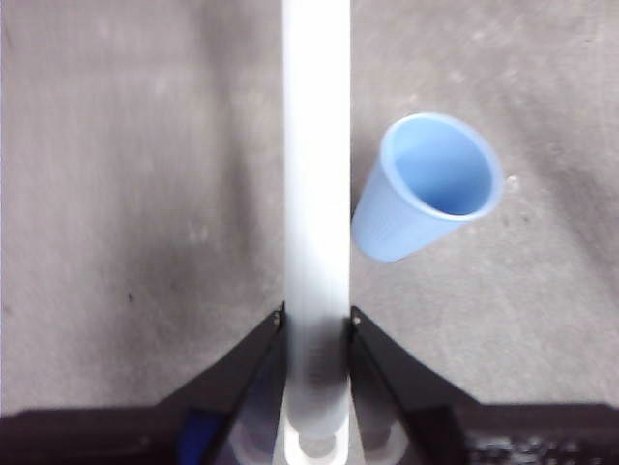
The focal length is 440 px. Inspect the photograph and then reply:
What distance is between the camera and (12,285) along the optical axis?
290 millimetres

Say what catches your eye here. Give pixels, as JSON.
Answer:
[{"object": "cup brush", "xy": [411, 194]}]

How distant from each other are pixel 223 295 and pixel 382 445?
245mm

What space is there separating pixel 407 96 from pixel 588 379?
1.033 ft

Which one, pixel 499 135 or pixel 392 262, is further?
pixel 499 135

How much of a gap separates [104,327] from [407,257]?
239mm

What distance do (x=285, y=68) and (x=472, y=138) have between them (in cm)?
23.7

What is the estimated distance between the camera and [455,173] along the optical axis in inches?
13.01

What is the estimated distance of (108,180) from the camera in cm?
33.8

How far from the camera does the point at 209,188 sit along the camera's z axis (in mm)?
357

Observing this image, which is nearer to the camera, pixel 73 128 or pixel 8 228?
pixel 8 228

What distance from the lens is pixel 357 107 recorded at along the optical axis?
0.44 metres

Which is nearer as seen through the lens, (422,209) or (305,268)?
(305,268)

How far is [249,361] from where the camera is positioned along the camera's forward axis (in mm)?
96

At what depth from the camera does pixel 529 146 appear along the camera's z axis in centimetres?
48.2

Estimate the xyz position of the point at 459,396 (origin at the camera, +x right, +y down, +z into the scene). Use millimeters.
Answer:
(27, 31, 82)

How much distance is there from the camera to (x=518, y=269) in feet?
1.33

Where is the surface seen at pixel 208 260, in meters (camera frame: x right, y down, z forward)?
(-0.081, 0.020, 0.331)
